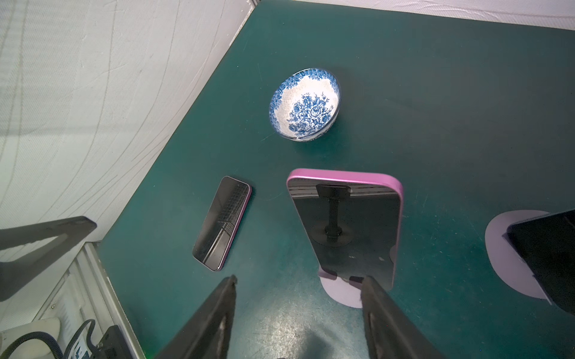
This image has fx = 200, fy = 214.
Q1. Horizontal alignment with the phone near (345, 224) requires moving which way, left or right?
(1) right
(2) left
A1. (1)

